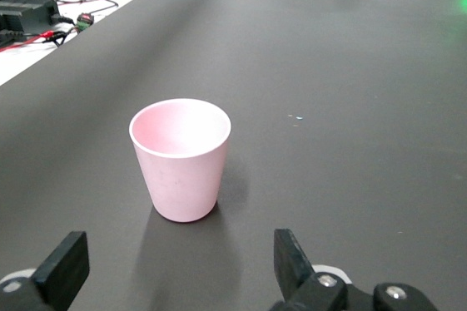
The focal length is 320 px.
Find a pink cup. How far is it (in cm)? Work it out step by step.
Location: (179, 135)
Edge pixels: (171, 100), (207, 213)
Size in pixels = sqrt((207 - 171)**2 + (213 - 100)**2) = 119 px
Real size ~ 9.8 cm
Distance = focal length * real size / size in pixels = 320 * 9.8 / 119 = 26.4 cm
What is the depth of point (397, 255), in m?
0.24
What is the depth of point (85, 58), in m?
0.56
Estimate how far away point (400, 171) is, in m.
0.32
